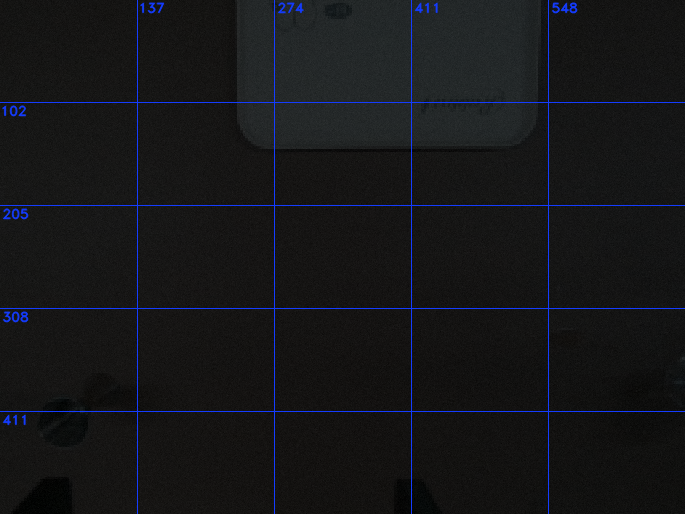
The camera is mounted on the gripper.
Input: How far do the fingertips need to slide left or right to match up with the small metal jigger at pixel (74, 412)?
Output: 16.9 centimeters left
